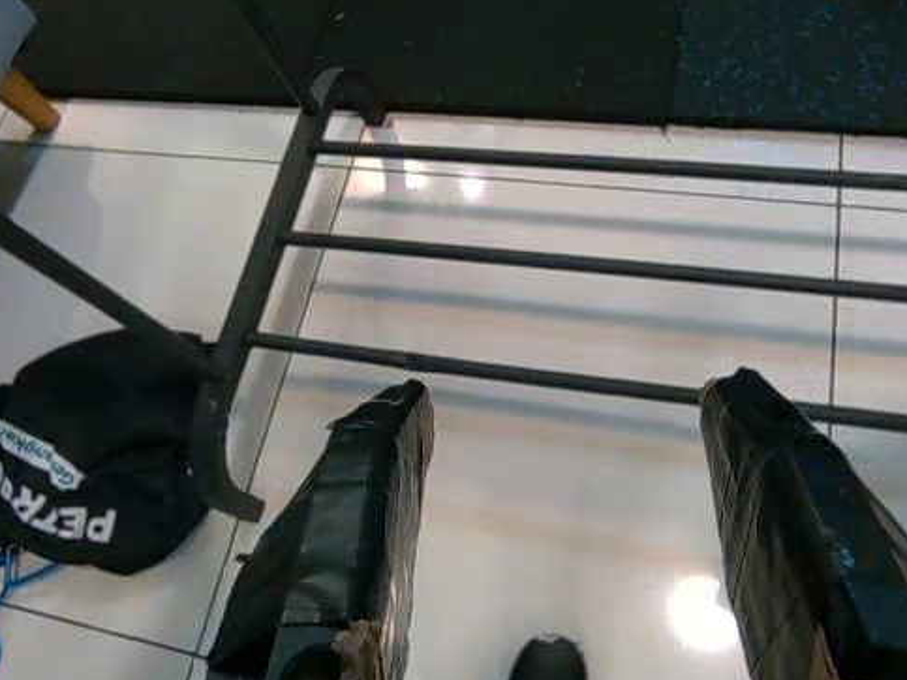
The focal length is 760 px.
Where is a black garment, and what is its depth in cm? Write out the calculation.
Pixel: (46, 478)
Endpoints: (48, 351), (53, 561)
Size in pixels = sqrt((53 - 48)**2 + (561 - 351)**2) = 210 px
True size ~ 21.2 cm
Distance from the camera = focal length * true size / size in pixels = 760 * 21.2 / 210 = 76.7 cm
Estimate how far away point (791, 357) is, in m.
0.67
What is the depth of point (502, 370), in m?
0.60
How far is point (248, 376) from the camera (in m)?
0.77
